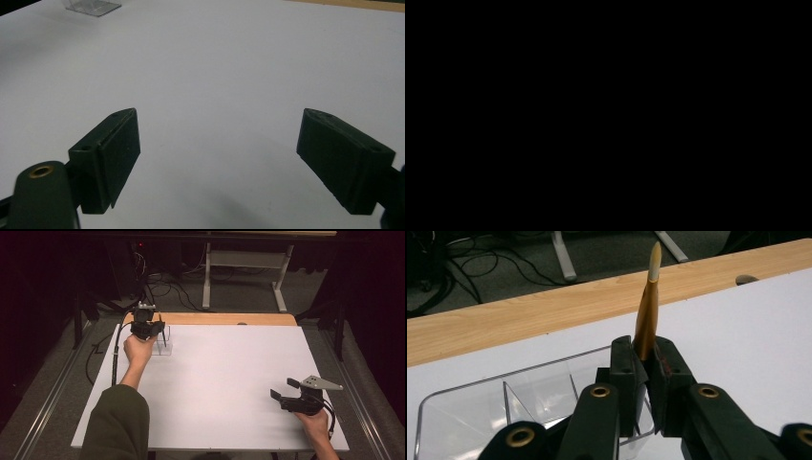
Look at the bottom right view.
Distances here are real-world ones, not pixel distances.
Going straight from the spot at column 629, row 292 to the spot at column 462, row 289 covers 1283 millimetres.
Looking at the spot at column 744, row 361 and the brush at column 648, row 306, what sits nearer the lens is the brush at column 648, row 306.
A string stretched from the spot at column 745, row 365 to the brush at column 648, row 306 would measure 246 millimetres.
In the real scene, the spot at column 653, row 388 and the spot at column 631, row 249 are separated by 1626 millimetres, point to point.
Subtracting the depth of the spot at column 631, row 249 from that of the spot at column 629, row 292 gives -1196 millimetres.
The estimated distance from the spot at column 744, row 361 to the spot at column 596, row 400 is 274 millimetres.
